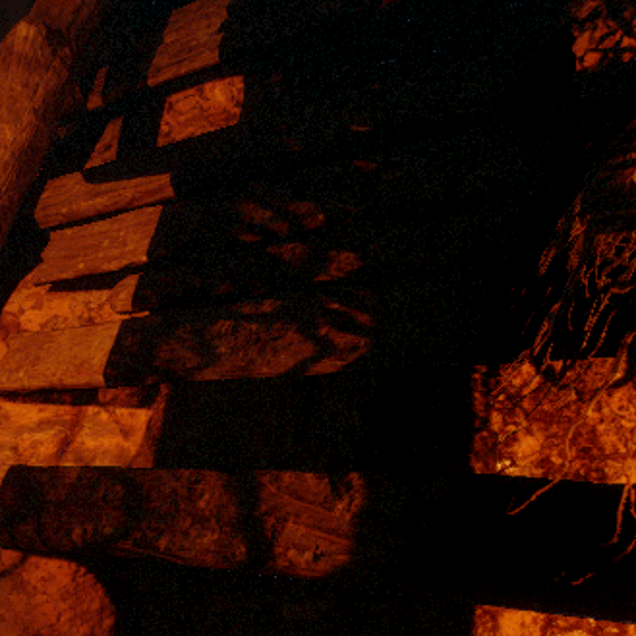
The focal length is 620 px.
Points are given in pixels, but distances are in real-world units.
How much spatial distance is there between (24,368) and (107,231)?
60 cm

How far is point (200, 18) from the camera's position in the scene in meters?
2.92

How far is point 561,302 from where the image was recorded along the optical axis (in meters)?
1.07

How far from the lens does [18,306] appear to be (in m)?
2.35

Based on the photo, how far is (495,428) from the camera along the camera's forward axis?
1814 millimetres

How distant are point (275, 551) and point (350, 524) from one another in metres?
0.18

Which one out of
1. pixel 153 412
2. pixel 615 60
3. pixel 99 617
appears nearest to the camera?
pixel 99 617

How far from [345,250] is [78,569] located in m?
1.19

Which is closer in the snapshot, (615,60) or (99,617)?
(99,617)

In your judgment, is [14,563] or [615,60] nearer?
[14,563]

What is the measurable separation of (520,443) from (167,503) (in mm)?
990

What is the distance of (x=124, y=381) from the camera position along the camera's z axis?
182 centimetres

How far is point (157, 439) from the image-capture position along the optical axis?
6.35ft

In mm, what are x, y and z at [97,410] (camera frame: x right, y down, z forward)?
(-759, 320, 2005)

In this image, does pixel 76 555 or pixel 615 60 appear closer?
pixel 76 555

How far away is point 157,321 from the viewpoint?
189cm

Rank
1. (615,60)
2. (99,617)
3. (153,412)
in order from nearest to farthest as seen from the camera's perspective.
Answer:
(99,617) < (153,412) < (615,60)

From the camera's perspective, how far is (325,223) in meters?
1.89

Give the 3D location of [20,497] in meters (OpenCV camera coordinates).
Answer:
(-0.87, 0.52, 1.64)

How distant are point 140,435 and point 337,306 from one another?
799 millimetres

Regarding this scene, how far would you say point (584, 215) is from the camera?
113cm

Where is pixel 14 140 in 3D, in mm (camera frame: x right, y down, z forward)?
(-1247, -706, 2516)

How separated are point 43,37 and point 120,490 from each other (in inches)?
84.3
